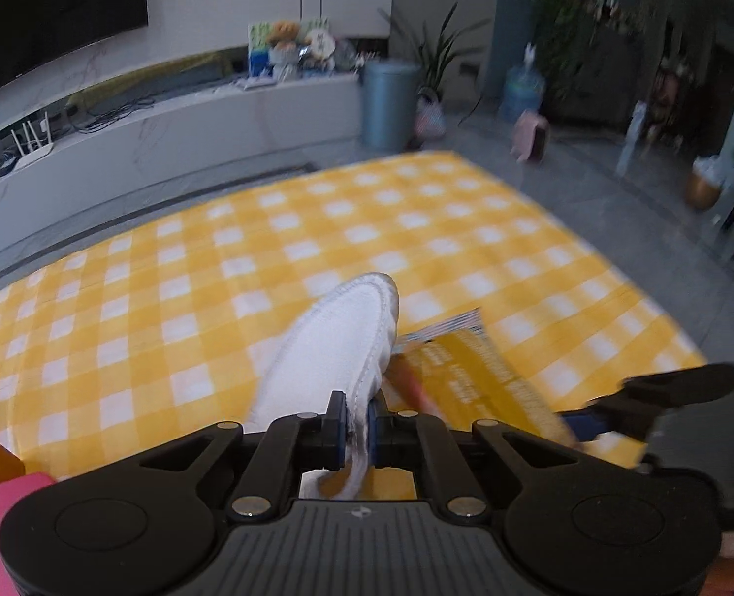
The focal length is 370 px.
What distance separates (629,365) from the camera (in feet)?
0.79

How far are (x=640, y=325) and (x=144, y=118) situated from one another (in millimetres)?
1554

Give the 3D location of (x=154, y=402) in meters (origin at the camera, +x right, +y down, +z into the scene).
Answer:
(-0.138, 0.067, 0.204)

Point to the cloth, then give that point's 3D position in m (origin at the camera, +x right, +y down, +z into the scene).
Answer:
(162,258), at (-0.194, -0.039, 0.310)

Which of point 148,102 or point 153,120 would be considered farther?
point 148,102

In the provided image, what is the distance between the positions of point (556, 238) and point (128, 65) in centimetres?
169.5

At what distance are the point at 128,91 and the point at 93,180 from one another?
0.44 m

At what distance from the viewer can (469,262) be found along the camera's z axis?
1.052ft

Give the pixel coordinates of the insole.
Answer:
(326, 349)

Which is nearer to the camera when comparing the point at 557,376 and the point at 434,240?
the point at 557,376

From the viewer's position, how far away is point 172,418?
19.8cm

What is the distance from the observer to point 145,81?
3.877ft

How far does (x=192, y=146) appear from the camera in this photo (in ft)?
4.21

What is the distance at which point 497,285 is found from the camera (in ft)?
0.99

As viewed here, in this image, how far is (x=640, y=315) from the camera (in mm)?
285

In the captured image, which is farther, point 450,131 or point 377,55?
point 450,131

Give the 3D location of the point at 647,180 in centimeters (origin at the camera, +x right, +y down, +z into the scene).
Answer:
(180.3, -77.8, 177.2)

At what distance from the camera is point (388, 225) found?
35.6cm

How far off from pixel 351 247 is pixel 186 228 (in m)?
0.18
